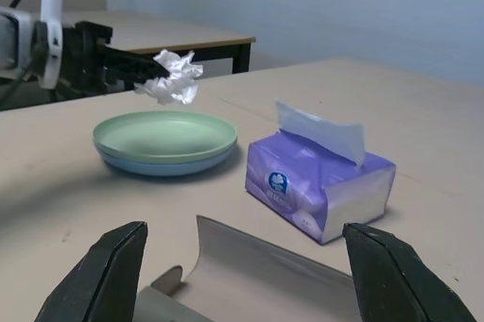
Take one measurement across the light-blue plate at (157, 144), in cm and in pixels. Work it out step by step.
Real size ≈ 17.1 cm
Opposite edges: (94, 144), (235, 144)
Size in the image = 235 − 94 = 141 px
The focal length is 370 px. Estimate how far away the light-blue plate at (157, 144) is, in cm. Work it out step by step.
Distance = focal length × real size / size in the image = 370 × 17.1 / 141 = 44.9 cm
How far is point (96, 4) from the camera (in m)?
2.23
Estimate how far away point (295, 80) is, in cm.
90.7
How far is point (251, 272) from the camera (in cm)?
28.3
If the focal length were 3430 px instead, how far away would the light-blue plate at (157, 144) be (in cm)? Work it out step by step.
Distance = focal length × real size / size in the image = 3430 × 17.1 / 141 = 416.0 cm
